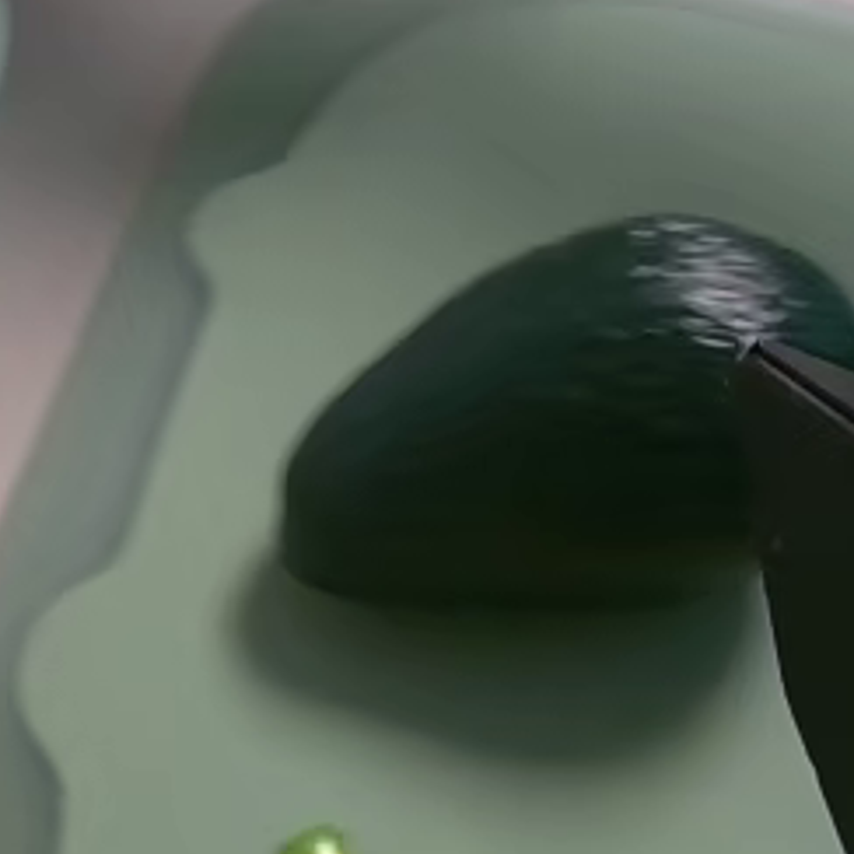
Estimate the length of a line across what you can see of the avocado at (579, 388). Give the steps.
Real span ~ 5.7 cm
Edges: (579, 232), (579, 607)
Span in pixels = 607 - 232 = 375 px
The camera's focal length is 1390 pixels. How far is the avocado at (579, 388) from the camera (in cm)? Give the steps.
Distance = focal length * real span / span in pixels = 1390 * 5.7 / 375 = 21.1 cm
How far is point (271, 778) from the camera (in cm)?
21.4
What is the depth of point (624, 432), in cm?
19.7
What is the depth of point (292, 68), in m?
0.330
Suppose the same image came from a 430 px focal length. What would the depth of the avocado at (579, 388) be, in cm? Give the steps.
Distance = focal length * real span / span in pixels = 430 * 5.7 / 375 = 6.5 cm
